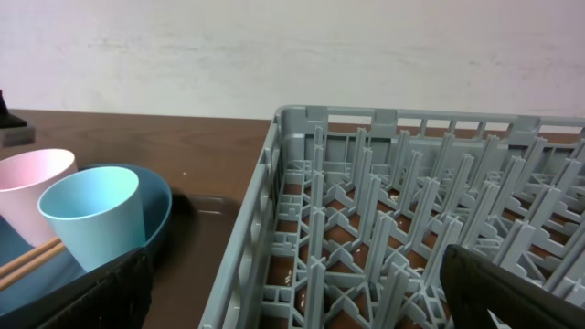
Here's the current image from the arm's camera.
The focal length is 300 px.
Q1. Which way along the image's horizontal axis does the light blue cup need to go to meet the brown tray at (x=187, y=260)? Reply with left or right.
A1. right

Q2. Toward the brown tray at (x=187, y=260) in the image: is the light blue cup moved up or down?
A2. down

